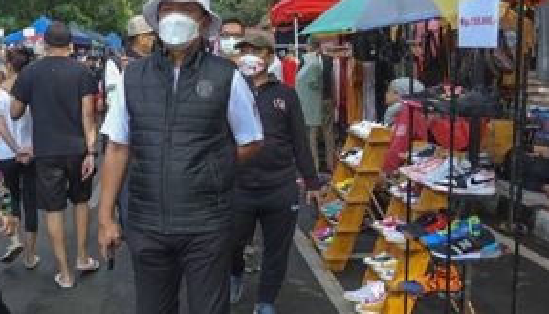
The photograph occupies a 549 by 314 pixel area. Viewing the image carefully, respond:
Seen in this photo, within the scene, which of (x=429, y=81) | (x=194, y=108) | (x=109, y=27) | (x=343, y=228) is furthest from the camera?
(x=109, y=27)

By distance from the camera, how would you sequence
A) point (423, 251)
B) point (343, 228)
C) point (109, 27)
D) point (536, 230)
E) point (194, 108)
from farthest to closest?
point (109, 27), point (536, 230), point (343, 228), point (423, 251), point (194, 108)

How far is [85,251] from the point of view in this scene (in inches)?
228

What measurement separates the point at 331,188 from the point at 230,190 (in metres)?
3.69

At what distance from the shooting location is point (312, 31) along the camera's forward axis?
8.59 m

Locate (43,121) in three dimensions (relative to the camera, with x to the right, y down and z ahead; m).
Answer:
(-1.82, -0.28, 5.28)

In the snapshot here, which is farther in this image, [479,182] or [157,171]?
[479,182]

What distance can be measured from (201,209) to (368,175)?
121 inches

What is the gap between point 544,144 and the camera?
9.78 metres

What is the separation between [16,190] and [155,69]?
3.63 m

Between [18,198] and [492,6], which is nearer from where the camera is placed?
[492,6]

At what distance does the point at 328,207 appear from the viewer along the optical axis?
21.8 ft

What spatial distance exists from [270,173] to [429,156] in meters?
1.13

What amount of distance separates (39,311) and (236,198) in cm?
180

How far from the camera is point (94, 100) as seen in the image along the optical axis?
5.30 m

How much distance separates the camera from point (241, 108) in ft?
10.2

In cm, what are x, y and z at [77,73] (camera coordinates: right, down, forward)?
(-153, -65, 523)

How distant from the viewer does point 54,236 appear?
5.29m

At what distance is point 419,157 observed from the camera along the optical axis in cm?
490

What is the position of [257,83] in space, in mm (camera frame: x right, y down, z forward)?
(-134, -506, 4836)

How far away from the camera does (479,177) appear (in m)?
4.19

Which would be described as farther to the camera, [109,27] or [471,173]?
[109,27]

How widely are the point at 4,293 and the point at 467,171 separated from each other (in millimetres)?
3515
